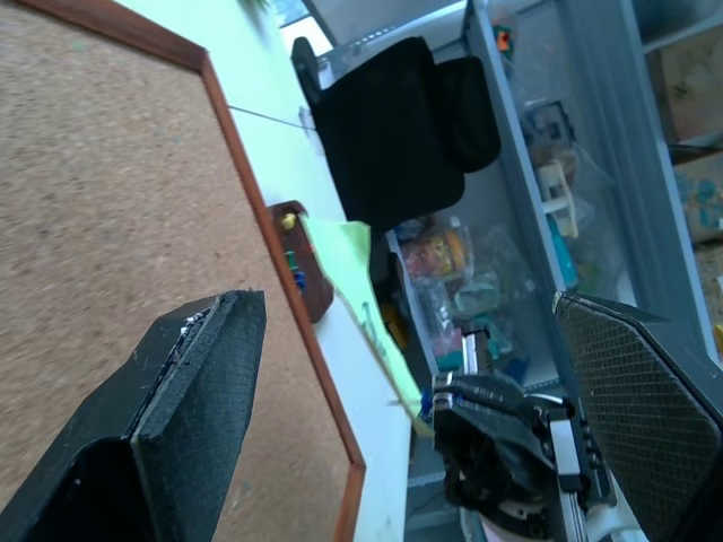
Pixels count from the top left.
What's the camera depth reading for the spot at (98, 361), in inches? Answer in JSON.
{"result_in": 5.2}

Depth reading at the spot at (114, 264), in inches? Answer in JSON.
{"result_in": 5.9}

Could you check if the spot at (212, 132) is closer to the camera than 5 in? Answer in JSON.
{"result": false}

Check the photo: how much farther is the spot at (539, 215) than the spot at (299, 419), in inches? Answer in JSON.
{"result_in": 42.6}

For this image, determine the depth of the spot at (89, 114). (Unit: inches) Answer in JSON.
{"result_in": 6.3}

So how far away from us is the spot at (107, 248) in this picture, in inches? Answer in JSON.
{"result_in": 5.9}

